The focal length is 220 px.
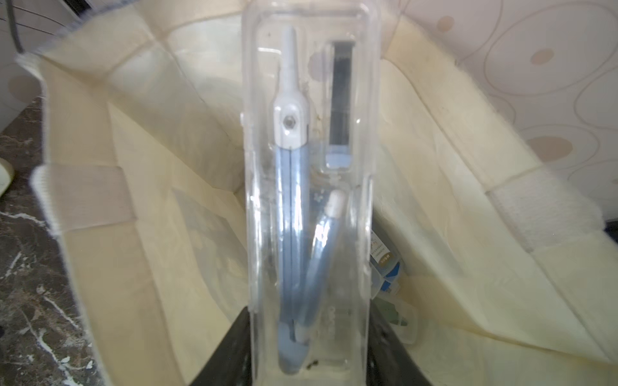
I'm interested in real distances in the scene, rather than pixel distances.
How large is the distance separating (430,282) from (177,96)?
1.052 ft

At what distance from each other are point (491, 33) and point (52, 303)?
0.720m

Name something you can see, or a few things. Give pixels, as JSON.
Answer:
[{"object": "clear compass case", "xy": [308, 167]}]

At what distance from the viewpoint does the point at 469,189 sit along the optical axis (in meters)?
0.138

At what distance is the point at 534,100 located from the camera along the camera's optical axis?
0.933 ft

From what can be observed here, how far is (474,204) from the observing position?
13.8 centimetres

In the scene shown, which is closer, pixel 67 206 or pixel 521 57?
pixel 67 206

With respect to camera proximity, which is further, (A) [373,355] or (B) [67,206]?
(B) [67,206]

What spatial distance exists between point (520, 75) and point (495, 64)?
0.032 meters

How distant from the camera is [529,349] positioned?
14.4cm

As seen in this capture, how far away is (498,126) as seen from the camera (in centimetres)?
12.5

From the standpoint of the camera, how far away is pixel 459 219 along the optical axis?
153mm

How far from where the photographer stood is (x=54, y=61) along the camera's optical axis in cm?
13.2

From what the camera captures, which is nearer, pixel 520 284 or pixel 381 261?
pixel 520 284

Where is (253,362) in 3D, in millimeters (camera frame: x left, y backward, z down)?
(20, -78, 58)

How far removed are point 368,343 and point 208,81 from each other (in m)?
0.241

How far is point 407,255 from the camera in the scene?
0.872ft

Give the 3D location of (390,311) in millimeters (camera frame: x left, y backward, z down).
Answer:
(-104, -273, 142)
